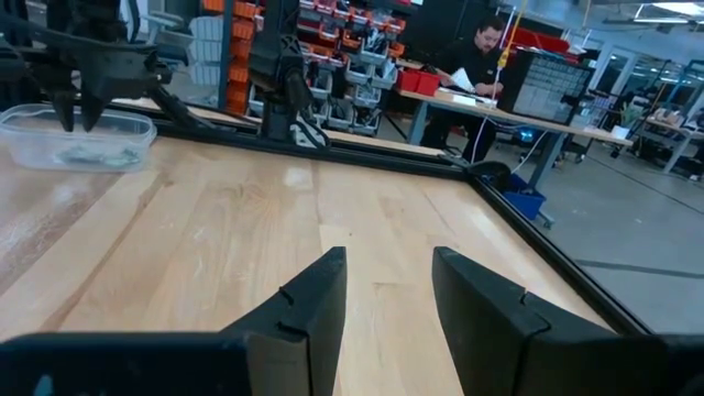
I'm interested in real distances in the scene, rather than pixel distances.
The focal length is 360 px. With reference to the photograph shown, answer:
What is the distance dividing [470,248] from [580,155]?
16.583 ft

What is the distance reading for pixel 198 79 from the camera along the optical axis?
227.3 centimetres

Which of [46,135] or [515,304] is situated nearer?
[515,304]

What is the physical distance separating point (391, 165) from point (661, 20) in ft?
17.49

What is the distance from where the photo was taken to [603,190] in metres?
3.67

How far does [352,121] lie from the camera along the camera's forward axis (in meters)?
2.10

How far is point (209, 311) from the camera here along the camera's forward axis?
0.27m

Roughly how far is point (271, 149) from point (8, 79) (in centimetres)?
31.5

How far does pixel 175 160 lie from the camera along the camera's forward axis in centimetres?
48.6

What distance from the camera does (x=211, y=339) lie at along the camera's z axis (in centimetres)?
3.5

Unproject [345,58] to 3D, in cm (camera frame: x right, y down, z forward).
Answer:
(-4.3, -78.5, 197.7)

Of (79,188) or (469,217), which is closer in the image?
(79,188)

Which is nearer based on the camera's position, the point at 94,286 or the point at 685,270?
the point at 94,286

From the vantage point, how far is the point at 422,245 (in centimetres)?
42.9

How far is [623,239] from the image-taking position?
2655 mm

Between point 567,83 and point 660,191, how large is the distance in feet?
9.55

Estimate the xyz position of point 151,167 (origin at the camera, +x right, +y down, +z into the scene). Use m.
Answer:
(-0.259, -0.041, 0.452)
